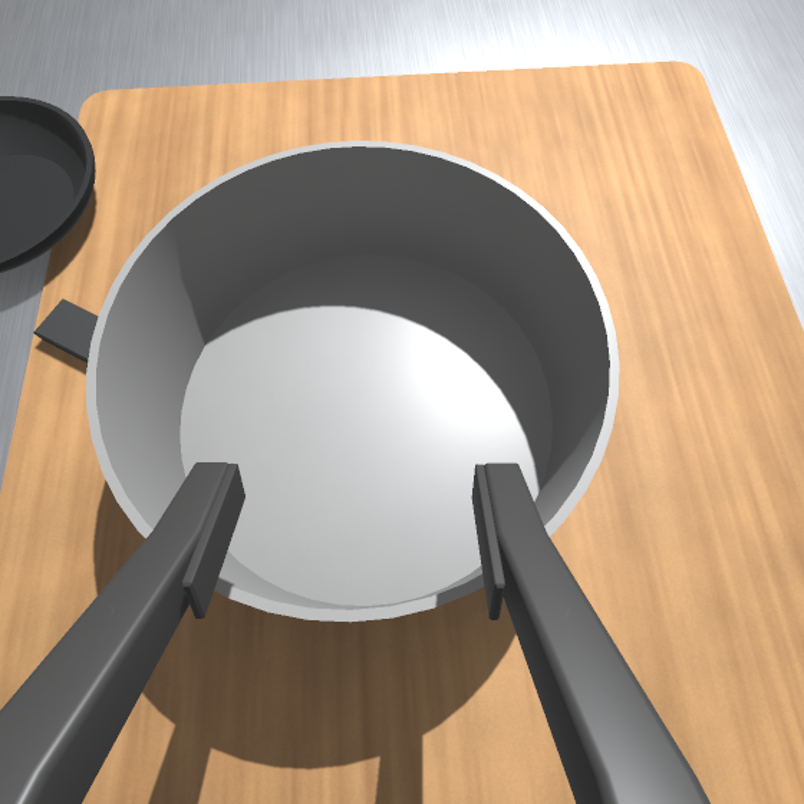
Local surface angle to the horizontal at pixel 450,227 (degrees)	89
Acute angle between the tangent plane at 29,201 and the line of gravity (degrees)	90
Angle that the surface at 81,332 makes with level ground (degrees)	0
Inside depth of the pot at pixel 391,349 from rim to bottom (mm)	58
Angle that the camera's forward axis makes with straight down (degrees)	21
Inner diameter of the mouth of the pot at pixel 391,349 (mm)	148
